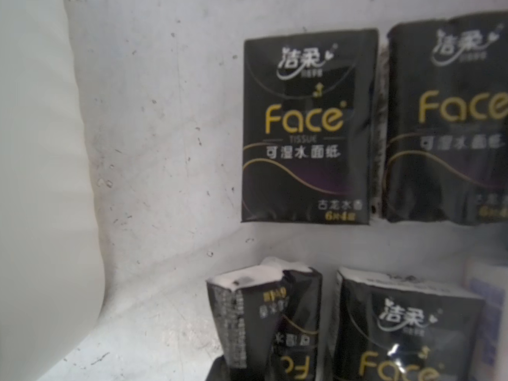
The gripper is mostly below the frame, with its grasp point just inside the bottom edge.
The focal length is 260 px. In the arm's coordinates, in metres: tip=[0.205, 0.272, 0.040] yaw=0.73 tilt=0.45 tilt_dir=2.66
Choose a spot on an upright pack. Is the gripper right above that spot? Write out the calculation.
Upright pack: at (267, 312)
Spot straight below the gripper: (250, 370)
Gap right in the picture ≈ 0.008 m
Gap up in the picture ≈ 0.027 m
Picture right, in the arm's axes = (cos(yaw), sin(yaw)) = (cos(0.73), sin(0.73)) = (0.745, 0.667)
Picture up, in the arm's axes = (-sin(yaw), cos(yaw)) = (-0.667, 0.745)
Move = gap right × picture right + gap up × picture up = 0.008 × (0.745, 0.667) + 0.027 × (-0.667, 0.745) = (-0.012, 0.025) m
New position = tip + move = (0.205, 0.272) + (-0.012, 0.025) = (0.193, 0.297) m
Length of the move = √((-0.012)² + 0.025²) = 0.028 m
Lined up (within 0.02 m)? 0.028 ≥ 0.02, so no
